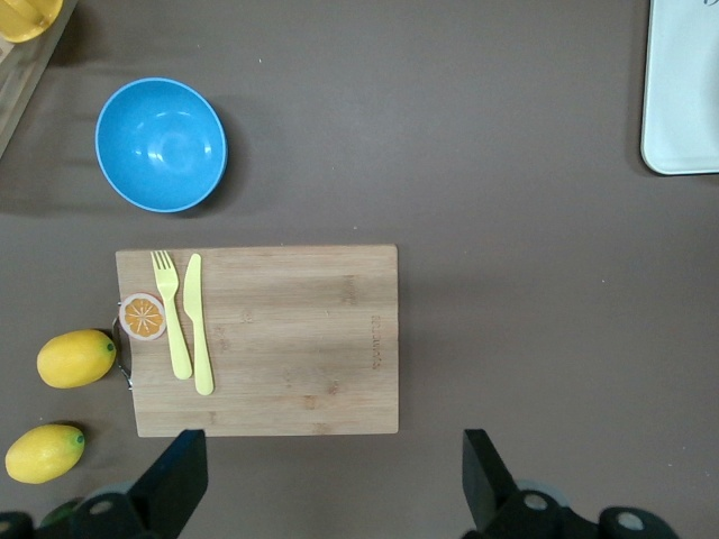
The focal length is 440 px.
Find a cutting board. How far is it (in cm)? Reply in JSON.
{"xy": [300, 319], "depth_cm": 52.0}
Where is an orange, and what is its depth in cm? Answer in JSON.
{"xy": [143, 322], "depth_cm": 51.6}
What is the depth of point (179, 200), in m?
0.479
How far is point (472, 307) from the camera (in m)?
0.532
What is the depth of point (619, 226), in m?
0.515
